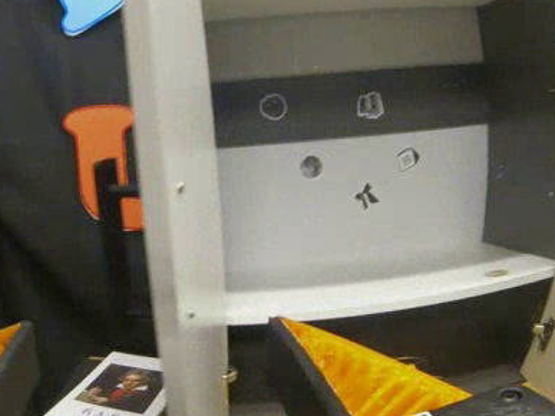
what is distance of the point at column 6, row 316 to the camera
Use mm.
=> 937
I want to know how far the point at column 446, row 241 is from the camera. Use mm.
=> 751
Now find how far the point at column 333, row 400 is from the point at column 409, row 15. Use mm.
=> 676
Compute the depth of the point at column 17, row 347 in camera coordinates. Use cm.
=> 12.6
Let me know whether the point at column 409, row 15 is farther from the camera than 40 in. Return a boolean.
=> false
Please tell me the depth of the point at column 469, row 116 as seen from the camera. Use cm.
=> 69.3
